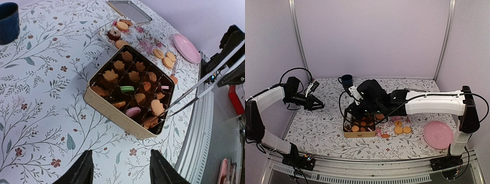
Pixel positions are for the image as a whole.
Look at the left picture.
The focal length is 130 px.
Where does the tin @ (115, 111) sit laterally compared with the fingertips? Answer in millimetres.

Maybe 12 mm to the left.

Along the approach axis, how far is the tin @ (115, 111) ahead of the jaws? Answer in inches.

Close to 5.4 in.

